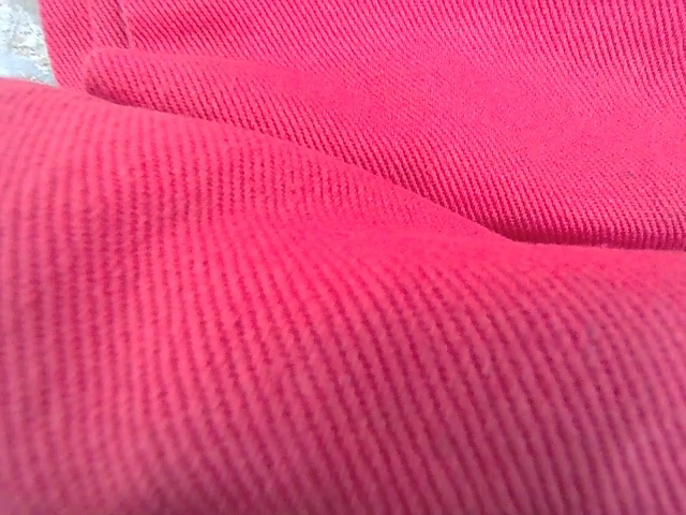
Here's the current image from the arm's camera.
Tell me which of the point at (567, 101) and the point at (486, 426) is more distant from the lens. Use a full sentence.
When the point at (567, 101) and the point at (486, 426) are compared by camera distance, the farther is the point at (567, 101).
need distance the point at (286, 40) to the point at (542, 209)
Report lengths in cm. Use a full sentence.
As the crow flies, the point at (286, 40) to the point at (542, 209) is 7.2 cm.
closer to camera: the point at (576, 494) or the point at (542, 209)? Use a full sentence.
Comparing the point at (576, 494) and the point at (542, 209), the smaller distance from the camera belongs to the point at (576, 494).
